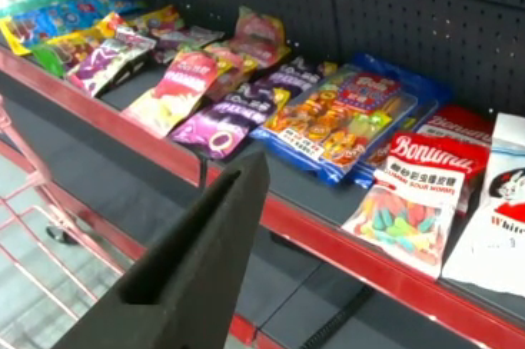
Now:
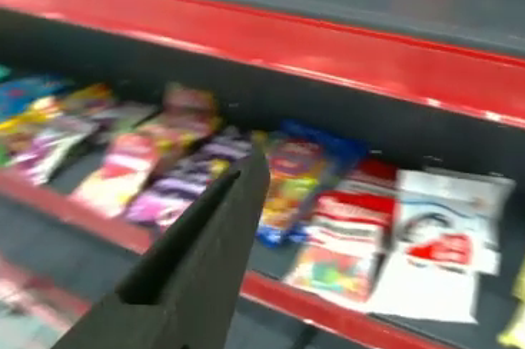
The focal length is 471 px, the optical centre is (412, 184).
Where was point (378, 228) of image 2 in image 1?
[462, 177]
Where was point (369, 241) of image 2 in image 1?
[451, 191]
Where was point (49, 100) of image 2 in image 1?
[117, 17]
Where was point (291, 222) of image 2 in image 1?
[356, 161]
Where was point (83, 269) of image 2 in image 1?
[134, 205]
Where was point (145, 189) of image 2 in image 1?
[199, 110]
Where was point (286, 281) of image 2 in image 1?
[347, 228]
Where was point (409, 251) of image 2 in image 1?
[501, 209]
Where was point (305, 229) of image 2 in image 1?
[372, 172]
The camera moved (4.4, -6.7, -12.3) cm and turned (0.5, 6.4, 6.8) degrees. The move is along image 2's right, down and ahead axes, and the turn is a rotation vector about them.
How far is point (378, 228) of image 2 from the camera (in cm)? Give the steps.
Match in image 1: (462, 177)
Lens distortion: small
With the camera's turn undone = (462, 177) rotated by (-0.5, -6.4, -6.8) degrees = (408, 178)
Parallax in y = 178 - 228 = -50 px
Pixels from centre = 178 - 184 = -6 px
Depth = (focal length × move down - pixels from centre × move ahead) / parallax = (471 × (-6.7) - (-6) × (-12.3)) / (-50) = (-3155.7 - 73.8) / (-50) = -3229.5 / (-50) = 64.6 cm
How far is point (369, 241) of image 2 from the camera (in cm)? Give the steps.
Match in image 1: (451, 191)
Lens distortion: small
With the camera's turn undone = (451, 191) rotated by (-0.5, -6.4, -6.8) degrees = (399, 194)
Parallax in y = 194 - 241 = -47 px
Pixels from centre = 194 - 184 = 10 px
Depth = (focal length × move down - pixels from centre × move ahead) / parallax = (471 × (-6.7) - 10 × (-12.3)) / (-47) = (-3155.7 - (-123)) / (-47) = -3032.7 / (-47) = 64.5 cm
